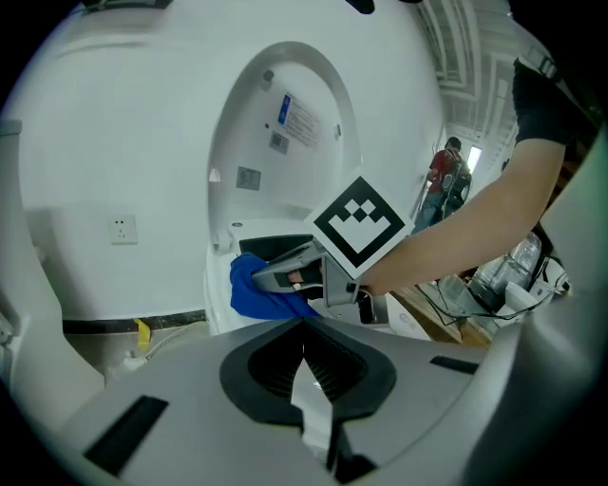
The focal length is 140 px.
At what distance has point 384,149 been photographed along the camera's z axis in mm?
717

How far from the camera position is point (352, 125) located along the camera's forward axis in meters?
0.38

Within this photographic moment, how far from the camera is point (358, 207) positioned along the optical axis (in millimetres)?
102

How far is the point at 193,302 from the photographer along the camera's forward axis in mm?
464

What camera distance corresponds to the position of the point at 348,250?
10.8 centimetres

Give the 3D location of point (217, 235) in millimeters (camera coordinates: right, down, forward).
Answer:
(-149, -14, 226)

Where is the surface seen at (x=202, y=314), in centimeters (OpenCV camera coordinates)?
(-43.6, 30.6, 51.1)

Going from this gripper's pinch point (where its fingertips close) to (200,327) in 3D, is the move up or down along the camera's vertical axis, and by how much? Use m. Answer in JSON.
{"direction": "down", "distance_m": 0.317}

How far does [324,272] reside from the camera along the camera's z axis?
4.76 inches

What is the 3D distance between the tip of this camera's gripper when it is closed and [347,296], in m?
0.03

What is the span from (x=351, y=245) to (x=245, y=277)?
0.459ft

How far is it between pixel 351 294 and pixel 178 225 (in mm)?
465

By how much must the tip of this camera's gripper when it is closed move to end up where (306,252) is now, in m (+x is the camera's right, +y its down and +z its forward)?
(-0.005, -0.044, 0.048)

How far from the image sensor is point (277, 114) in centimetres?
25.1

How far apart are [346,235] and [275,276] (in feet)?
0.29

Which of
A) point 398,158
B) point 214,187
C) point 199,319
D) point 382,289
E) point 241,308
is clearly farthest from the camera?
point 398,158

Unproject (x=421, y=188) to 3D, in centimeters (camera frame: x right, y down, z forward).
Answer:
(158.7, -75.3, 155.7)

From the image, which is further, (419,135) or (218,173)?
(419,135)

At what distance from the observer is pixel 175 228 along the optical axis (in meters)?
0.33

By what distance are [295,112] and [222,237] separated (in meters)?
0.34

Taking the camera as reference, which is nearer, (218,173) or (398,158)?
(218,173)

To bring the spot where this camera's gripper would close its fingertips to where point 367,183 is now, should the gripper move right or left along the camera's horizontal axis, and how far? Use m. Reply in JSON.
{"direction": "right", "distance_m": 0.039}

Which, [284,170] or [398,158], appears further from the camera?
[398,158]

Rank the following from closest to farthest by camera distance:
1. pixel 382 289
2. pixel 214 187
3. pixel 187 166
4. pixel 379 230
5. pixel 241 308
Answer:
pixel 379 230, pixel 382 289, pixel 241 308, pixel 214 187, pixel 187 166

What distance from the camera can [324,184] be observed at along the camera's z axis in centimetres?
42.1

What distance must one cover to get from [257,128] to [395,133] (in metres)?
0.99

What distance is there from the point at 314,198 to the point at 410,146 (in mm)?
1232
